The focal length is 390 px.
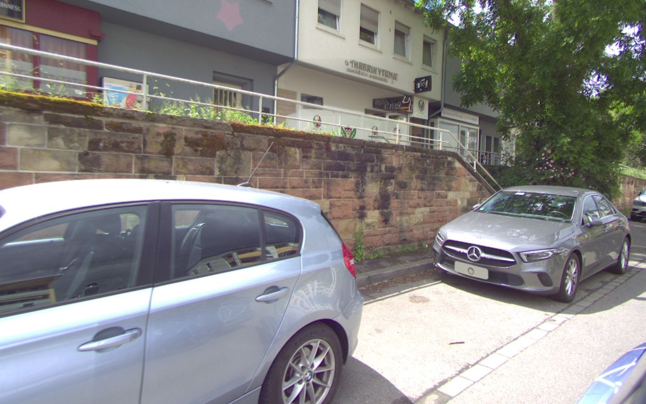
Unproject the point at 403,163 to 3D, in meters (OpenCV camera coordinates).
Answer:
(1.44, -0.68, 7.10)

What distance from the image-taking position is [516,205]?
7.44 m

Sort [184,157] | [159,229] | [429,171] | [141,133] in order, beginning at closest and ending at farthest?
[159,229] < [141,133] < [184,157] < [429,171]

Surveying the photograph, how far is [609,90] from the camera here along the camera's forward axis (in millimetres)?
12630

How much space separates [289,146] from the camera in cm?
529

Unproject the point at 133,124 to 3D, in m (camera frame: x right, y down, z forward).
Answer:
(-1.96, -0.77, 3.88)

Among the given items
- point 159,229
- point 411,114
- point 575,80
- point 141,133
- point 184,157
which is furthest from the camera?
point 411,114

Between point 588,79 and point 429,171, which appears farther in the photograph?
point 588,79

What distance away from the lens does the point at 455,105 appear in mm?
17769

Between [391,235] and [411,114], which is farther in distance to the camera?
[411,114]

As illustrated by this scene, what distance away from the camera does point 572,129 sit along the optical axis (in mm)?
11766

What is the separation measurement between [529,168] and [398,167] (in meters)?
7.90

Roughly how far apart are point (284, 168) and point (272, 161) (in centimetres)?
28

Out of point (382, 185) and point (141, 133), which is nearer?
point (141, 133)

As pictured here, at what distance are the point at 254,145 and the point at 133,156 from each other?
149cm

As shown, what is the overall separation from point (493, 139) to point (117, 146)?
2231cm

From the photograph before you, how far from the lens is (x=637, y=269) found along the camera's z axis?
7.32 meters

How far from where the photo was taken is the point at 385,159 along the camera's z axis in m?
6.73

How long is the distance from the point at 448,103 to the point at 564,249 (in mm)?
13261

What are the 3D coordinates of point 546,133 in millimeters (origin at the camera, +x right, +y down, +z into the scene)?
(6754, -2024, 12154)

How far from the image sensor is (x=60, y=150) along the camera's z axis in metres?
3.45

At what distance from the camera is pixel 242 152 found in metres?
4.77

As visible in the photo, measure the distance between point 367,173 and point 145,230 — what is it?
4.10 metres
